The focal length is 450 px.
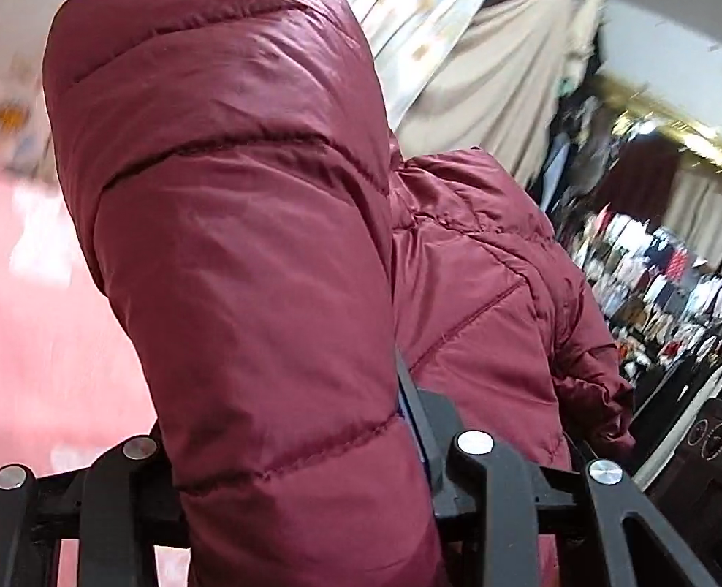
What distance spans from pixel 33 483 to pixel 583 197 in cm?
271.7

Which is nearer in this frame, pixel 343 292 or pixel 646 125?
pixel 343 292

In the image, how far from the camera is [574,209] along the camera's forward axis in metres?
2.395

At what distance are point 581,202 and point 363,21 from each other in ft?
6.341

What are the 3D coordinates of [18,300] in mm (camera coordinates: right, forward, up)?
(-464, 485, -23)

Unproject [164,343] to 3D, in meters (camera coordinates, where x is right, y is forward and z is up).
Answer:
(-0.034, 0.073, -0.009)

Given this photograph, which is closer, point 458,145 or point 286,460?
point 286,460

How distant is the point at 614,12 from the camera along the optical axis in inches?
77.96

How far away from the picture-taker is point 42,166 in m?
0.689

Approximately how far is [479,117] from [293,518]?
119.8cm

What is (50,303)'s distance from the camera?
53.0 centimetres

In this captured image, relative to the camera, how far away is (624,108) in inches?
82.17

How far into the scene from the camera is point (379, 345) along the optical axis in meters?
0.090

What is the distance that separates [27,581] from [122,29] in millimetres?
118

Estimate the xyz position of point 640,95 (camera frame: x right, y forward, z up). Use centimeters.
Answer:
(163.4, 200.8, 104.5)

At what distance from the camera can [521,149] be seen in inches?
48.12

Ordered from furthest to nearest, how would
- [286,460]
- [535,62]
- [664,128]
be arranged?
[664,128] → [535,62] → [286,460]

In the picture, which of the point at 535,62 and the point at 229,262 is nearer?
the point at 229,262

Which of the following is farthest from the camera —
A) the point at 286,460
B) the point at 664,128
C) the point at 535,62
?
the point at 664,128

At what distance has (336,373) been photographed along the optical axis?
0.260 feet

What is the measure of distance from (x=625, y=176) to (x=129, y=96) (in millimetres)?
2655

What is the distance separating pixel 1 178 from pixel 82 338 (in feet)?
1.376

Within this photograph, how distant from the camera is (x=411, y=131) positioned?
105.4cm
